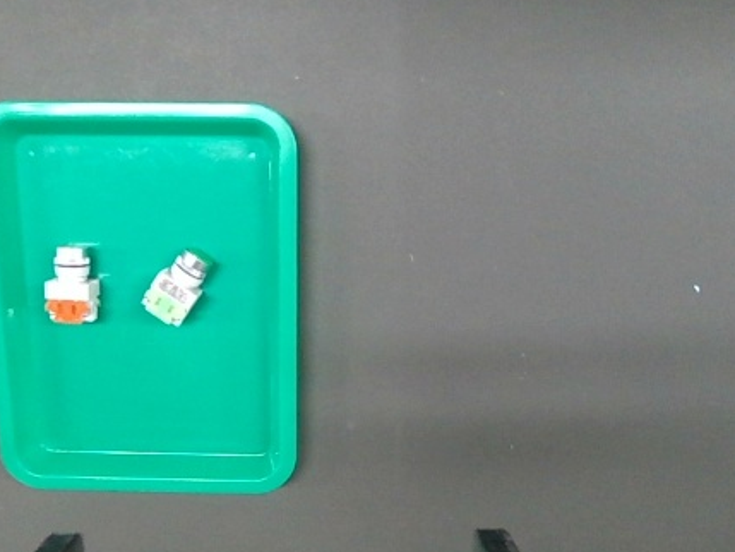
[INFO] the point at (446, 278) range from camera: 22.8 in
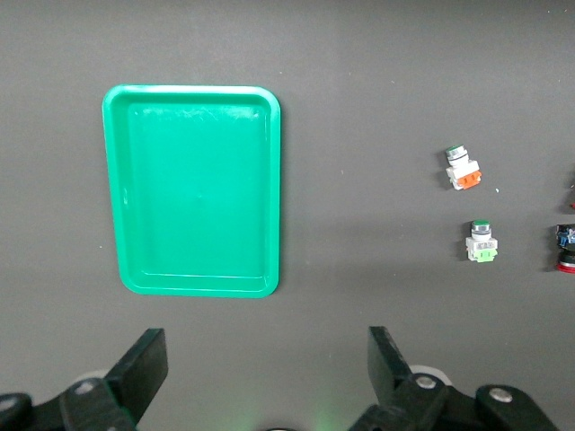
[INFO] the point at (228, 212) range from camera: 22.4 in
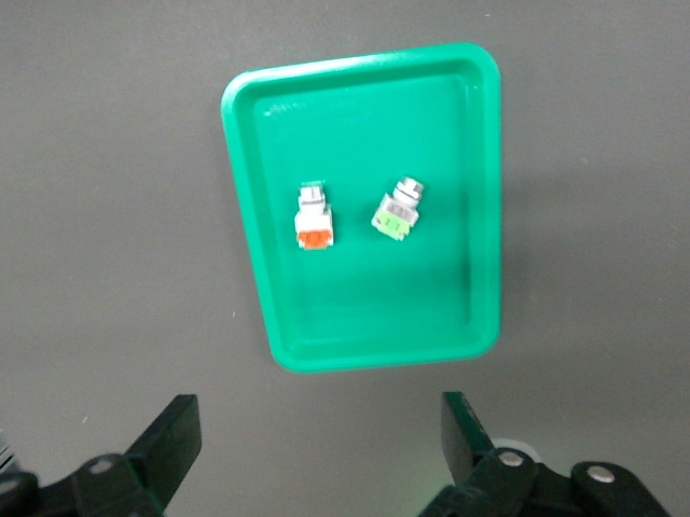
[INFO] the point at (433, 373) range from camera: 20.7 in
